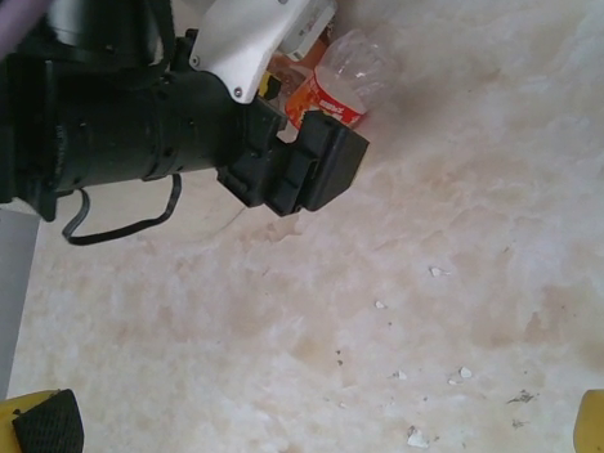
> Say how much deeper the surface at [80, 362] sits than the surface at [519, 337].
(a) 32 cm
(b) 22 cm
(a) 32 cm
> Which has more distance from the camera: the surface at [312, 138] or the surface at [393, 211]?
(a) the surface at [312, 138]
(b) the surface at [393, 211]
(b) the surface at [393, 211]
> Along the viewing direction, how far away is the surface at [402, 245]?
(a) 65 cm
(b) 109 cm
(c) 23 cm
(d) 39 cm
(d) 39 cm
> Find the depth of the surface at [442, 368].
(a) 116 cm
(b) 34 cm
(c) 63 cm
(b) 34 cm
